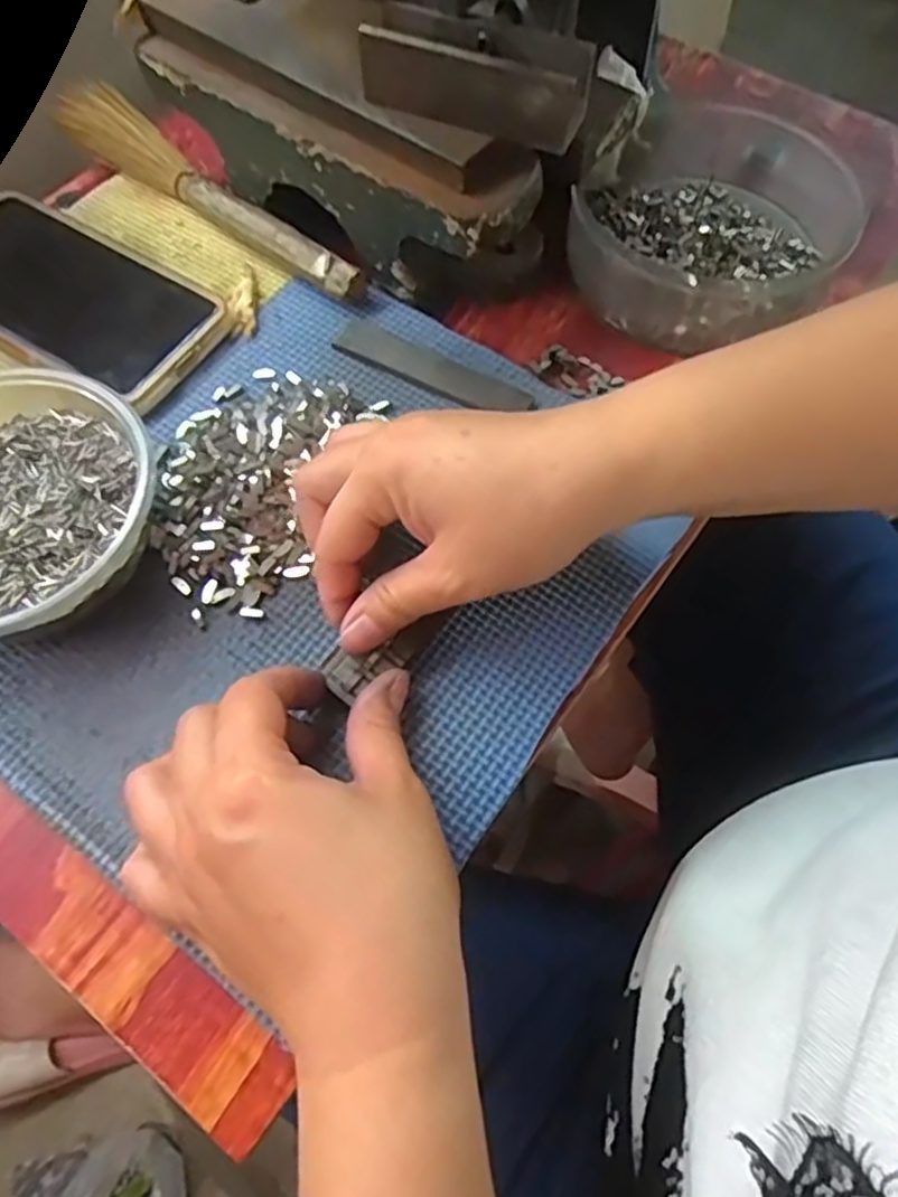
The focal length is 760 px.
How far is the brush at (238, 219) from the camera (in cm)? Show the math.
Edge pixels: (64, 91), (345, 299)
Real size across the view ≈ 18.3 cm
Size in the image = √((345 − 64)² + (299 − 91)²) = 350 px
Depth = focal length × real size ÷ size in the image = 760 × 18.3 ÷ 350 = 39.7 cm
